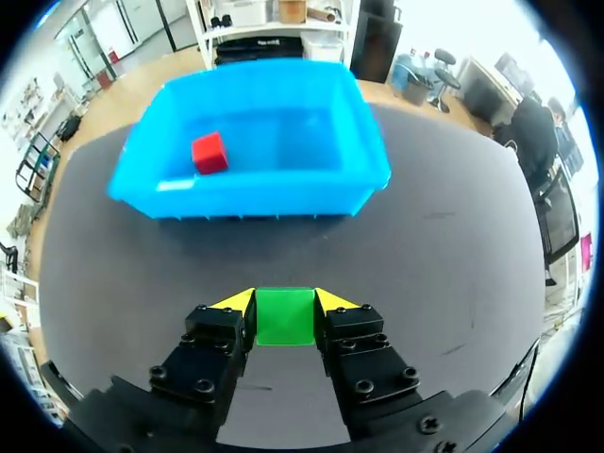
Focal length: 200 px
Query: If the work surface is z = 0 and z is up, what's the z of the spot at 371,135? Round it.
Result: 7 cm
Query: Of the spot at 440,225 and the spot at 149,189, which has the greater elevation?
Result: The spot at 149,189
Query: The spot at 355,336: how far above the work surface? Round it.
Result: 9 cm
